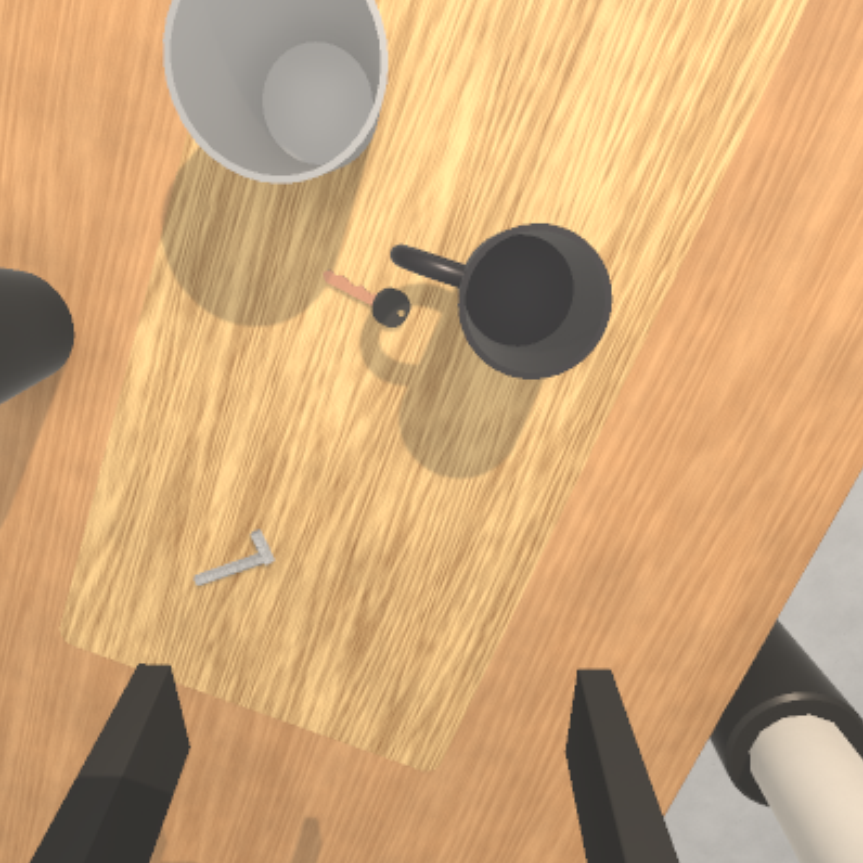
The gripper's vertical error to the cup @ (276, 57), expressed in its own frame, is 4.5 inches up.
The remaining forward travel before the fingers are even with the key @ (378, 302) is 11.5 inches.
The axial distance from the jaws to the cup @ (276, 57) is 12.5 inches.
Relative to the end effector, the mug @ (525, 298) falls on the right.
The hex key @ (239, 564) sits 12.8 inches from the gripper's fingertips.
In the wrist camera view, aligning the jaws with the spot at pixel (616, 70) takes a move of 4.1 inches right and 4.3 inches up.
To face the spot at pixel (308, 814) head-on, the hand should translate 3.0 inches left and 14.2 inches down.
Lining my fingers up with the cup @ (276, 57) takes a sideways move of 2.7 inches left.
